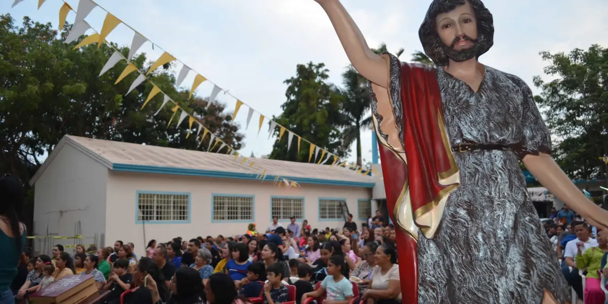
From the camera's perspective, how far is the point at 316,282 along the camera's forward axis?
7.25 m

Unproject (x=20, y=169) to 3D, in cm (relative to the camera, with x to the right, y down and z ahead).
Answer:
(-1153, 71, 2255)

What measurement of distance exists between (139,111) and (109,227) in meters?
10.8

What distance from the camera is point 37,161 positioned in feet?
78.2

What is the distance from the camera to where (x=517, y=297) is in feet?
6.55

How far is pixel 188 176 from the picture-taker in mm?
16688

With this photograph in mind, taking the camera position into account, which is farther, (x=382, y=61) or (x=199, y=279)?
(x=199, y=279)

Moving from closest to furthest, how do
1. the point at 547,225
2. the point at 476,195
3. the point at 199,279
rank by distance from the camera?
1. the point at 476,195
2. the point at 199,279
3. the point at 547,225

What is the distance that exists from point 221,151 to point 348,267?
62.4ft

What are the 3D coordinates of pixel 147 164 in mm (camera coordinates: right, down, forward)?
(-4328, 343, 15328)

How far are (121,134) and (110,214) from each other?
11736mm

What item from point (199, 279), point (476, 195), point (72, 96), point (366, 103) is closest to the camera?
point (476, 195)

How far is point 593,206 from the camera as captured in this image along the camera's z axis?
7.17 feet

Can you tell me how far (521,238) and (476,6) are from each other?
3.21ft

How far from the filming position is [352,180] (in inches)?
878

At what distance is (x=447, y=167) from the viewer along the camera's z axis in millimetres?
2154

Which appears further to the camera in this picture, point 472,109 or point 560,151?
point 560,151

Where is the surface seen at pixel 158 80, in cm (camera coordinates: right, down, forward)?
(-609, -301, 2331)

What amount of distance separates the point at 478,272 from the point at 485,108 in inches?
25.6

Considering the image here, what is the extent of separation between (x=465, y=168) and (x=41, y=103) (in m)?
21.1

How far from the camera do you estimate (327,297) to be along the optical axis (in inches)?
255

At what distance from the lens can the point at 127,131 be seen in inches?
1030

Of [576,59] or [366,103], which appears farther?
[366,103]
